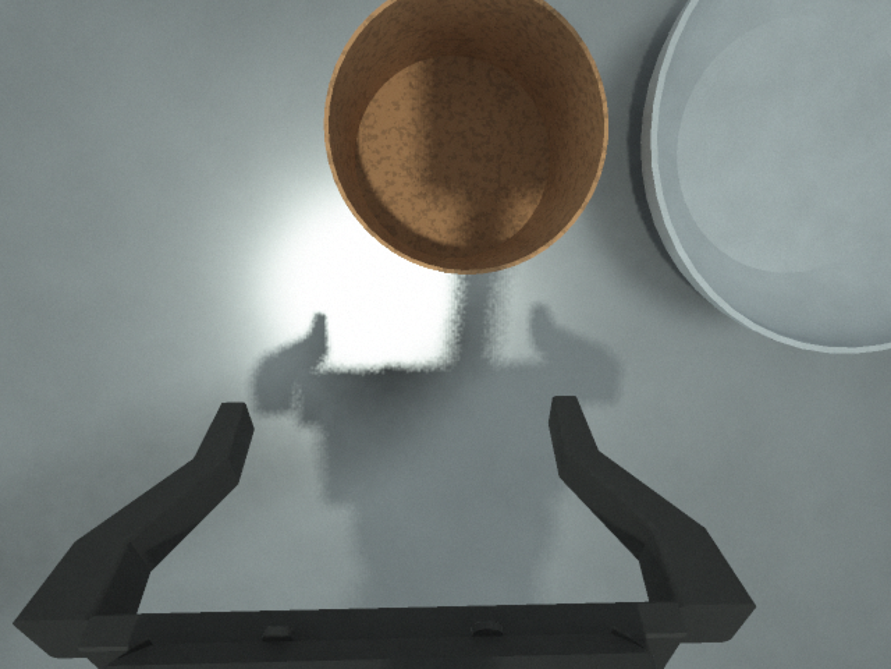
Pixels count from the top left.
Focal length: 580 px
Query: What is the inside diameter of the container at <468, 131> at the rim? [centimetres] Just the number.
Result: 9
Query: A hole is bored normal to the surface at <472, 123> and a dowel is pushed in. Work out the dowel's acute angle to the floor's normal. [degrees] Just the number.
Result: 0
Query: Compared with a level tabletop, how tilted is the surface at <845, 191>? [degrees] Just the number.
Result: 0
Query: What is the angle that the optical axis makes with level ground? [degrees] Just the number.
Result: 80
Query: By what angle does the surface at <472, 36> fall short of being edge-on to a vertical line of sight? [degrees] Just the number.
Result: 3
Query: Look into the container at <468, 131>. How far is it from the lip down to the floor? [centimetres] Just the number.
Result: 7
